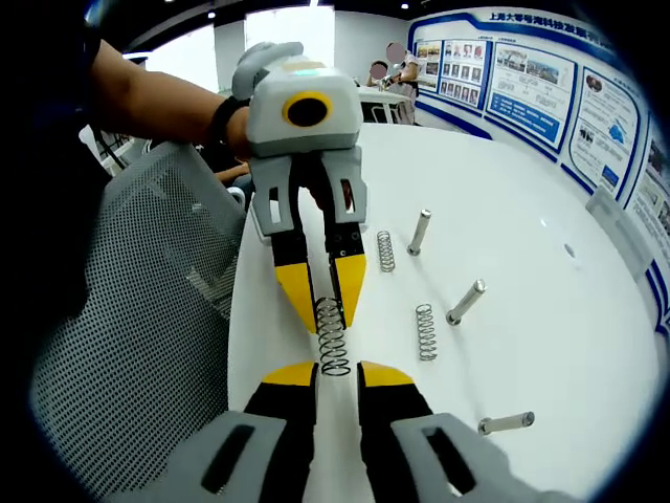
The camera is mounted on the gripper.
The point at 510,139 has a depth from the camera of 1625 millimeters.
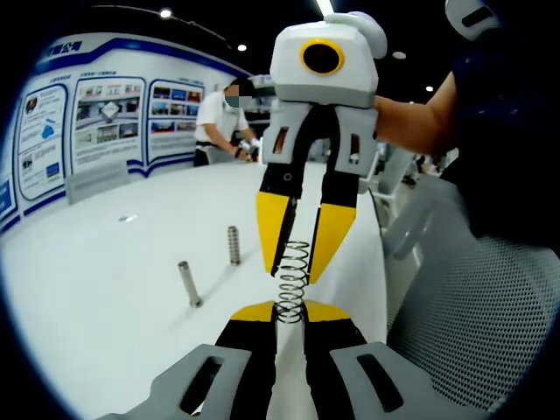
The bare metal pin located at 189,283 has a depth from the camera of 161 millimeters.
